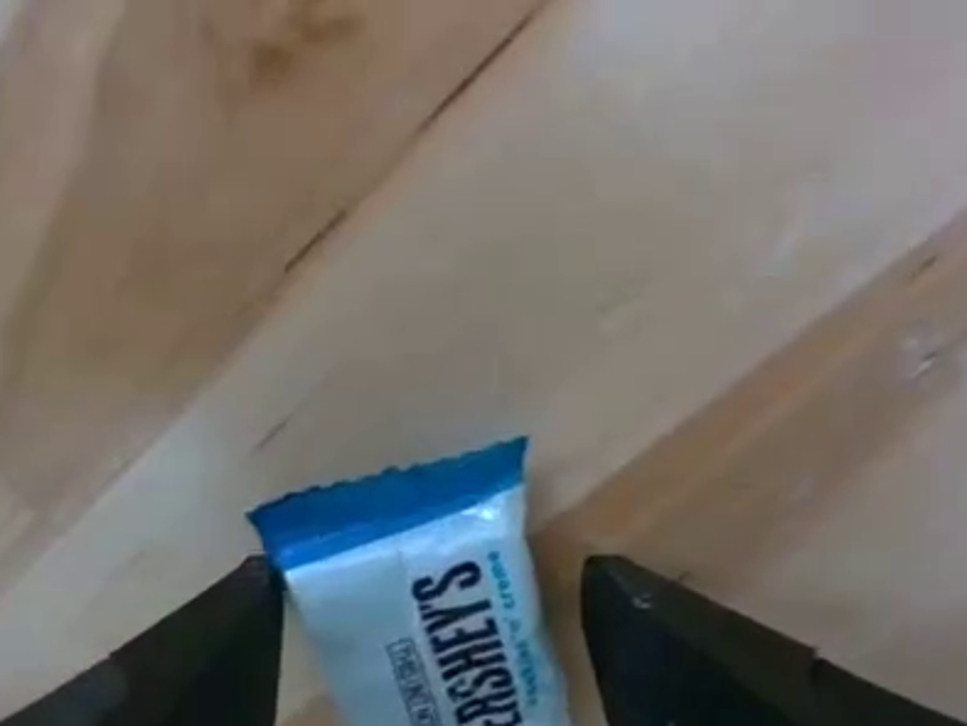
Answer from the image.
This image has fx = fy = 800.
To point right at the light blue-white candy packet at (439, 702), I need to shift 0.0 inches to the left and 0.4 inches down.
